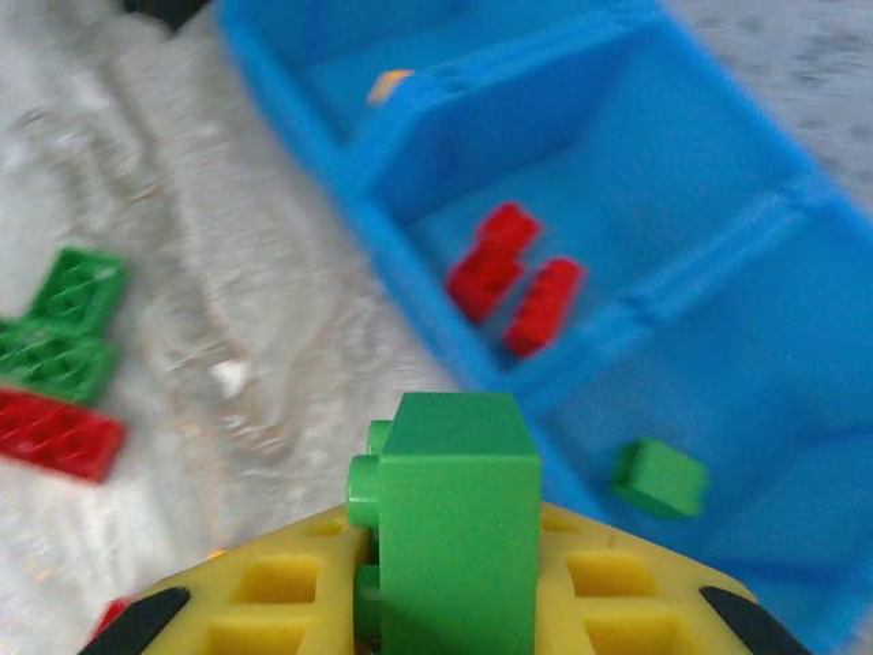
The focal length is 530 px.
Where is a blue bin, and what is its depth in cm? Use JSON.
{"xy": [716, 340], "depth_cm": 38.4}
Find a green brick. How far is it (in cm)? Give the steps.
Pixel: (77, 299)
Opposite edges: (65, 329), (92, 251)
Size in pixels = √((92 − 65)² + (329 − 251)²) = 83 px
True size ≈ 4.5 cm
Distance from the camera = focal length × true size / size in pixels = 530 × 4.5 / 83 = 28.7 cm
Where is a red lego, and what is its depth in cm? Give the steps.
Pixel: (47, 433)
Opposite edges: (46, 467), (65, 404)
Size in pixels = √((65 − 46)² + (467 − 404)²) = 66 px
True size ≈ 3.1 cm
Distance from the camera = focal length × true size / size in pixels = 530 × 3.1 / 66 = 24.9 cm
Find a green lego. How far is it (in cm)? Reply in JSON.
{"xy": [446, 485], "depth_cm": 6.3}
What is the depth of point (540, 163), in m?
0.412
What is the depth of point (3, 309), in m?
0.296
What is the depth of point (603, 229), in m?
0.401
